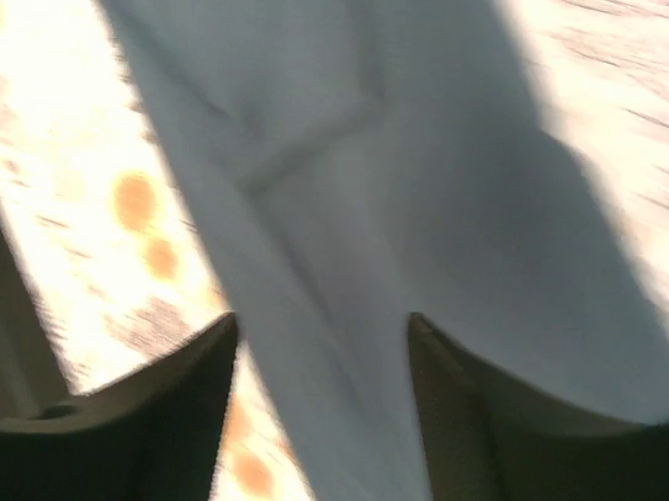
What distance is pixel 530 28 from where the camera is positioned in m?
0.217

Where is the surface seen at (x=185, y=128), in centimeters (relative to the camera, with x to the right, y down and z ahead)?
(-8.8, -7.2, 28.4)

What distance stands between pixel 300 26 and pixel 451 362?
0.211m

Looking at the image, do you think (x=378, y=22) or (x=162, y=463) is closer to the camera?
(x=162, y=463)

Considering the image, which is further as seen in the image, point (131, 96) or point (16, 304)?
point (16, 304)

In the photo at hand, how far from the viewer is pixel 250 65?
10.44 inches

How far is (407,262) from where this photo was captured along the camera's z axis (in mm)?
248

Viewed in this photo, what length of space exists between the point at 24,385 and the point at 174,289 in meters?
0.170

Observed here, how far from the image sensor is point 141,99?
293 mm

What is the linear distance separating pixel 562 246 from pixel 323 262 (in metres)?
0.118

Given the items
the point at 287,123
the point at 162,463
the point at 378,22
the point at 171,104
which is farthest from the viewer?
the point at 171,104

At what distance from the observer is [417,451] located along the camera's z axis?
0.258 meters

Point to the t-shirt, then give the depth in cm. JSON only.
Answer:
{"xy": [423, 193], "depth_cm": 24.1}

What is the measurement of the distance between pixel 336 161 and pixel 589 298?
13.8 centimetres

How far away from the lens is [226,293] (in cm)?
28.7

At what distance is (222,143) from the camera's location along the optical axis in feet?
0.907

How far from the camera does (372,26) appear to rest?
240mm

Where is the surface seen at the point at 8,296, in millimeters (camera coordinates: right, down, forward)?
(-246, 34, 355)
